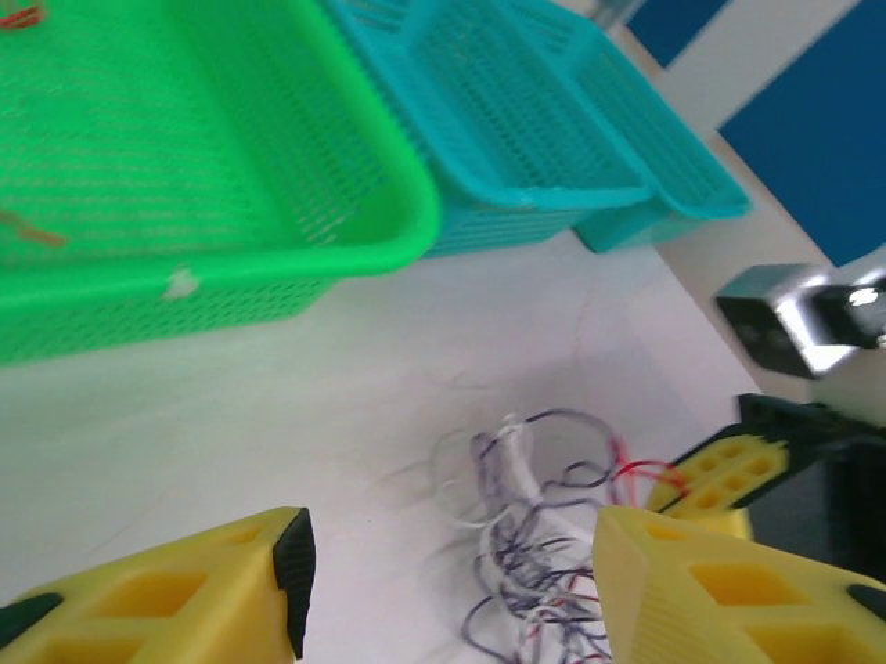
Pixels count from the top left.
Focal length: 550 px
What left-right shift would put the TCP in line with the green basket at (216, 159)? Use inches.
5.8 in to the left.
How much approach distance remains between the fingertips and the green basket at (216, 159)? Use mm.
287 mm.
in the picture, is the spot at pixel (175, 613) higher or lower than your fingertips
Lower.
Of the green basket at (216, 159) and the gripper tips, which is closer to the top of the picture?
The green basket at (216, 159).
